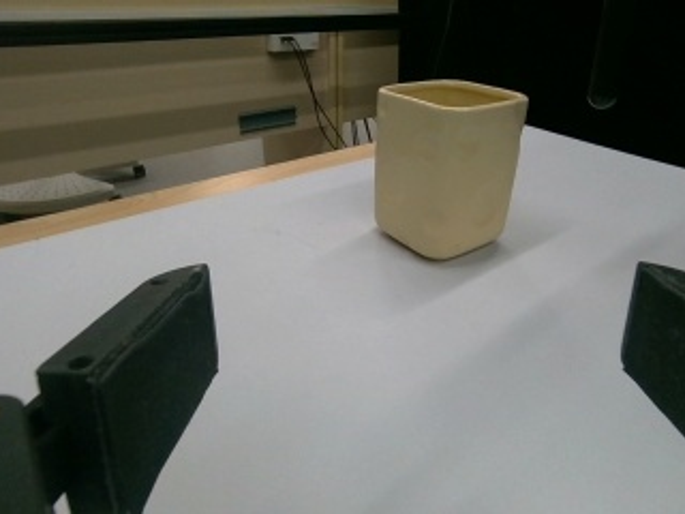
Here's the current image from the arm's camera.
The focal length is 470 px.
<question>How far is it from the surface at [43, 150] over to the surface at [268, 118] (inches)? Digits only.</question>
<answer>25</answer>
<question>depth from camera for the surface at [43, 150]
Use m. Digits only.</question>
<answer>1.25</answer>
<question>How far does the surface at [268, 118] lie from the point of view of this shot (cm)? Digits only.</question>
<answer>156</answer>
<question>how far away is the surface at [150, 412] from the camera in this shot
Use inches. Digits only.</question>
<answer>3</answer>
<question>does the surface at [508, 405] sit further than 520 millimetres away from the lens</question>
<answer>No</answer>
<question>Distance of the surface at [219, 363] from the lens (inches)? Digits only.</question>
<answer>10</answer>
